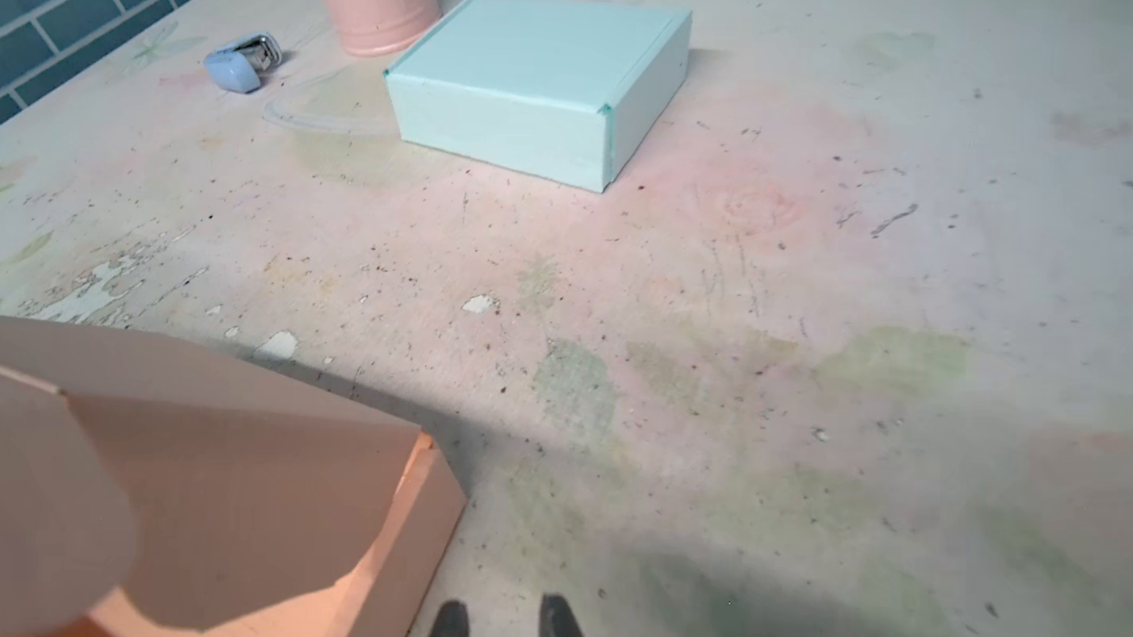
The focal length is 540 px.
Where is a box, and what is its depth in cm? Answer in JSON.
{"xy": [533, 86], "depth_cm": 28.4}
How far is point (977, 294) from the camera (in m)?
0.210
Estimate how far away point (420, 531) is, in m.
0.164
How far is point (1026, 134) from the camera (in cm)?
25.5
